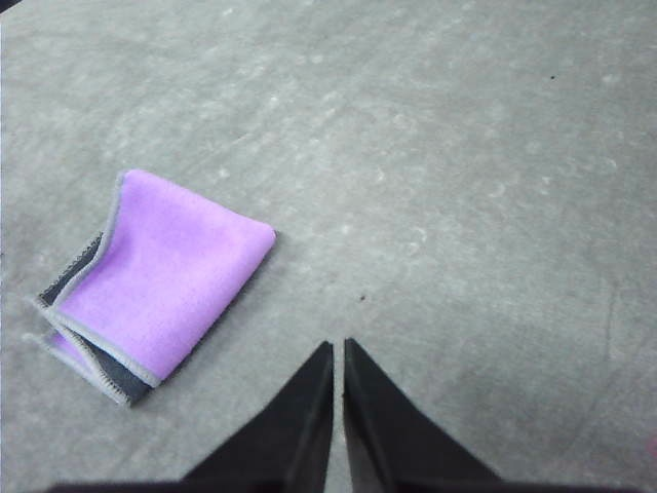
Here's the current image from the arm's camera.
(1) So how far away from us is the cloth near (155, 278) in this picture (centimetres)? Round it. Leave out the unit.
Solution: 30
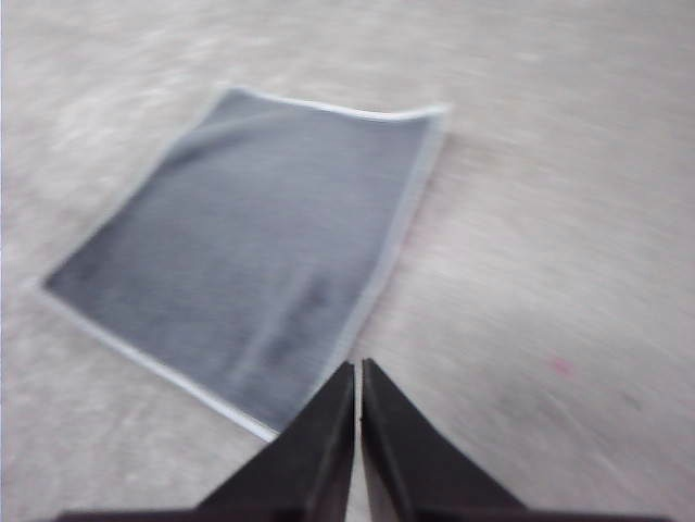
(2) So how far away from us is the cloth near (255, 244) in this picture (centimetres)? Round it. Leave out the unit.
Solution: 35
